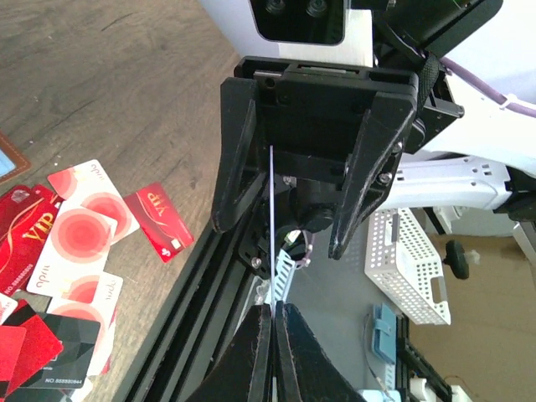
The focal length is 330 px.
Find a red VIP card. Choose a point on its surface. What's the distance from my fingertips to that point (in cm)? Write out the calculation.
Where the fingertips would meet: pixel (273, 323), depth ≈ 9.5 cm
Red VIP card: pixel (149, 204), depth ≈ 37.8 cm
Ahead = object depth - fingertip depth = 37.8 - 9.5 = 28.3 cm
Right of the fingertips ≈ -14.1 cm
Down from the fingertips ≈ -3.4 cm
Total distance = √(ahead² + right² + down²) = √(28.3² + (-14.1)² + (-3.4)²) = 31.8 cm
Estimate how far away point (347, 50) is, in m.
0.185
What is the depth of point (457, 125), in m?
0.287
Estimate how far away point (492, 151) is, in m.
0.321
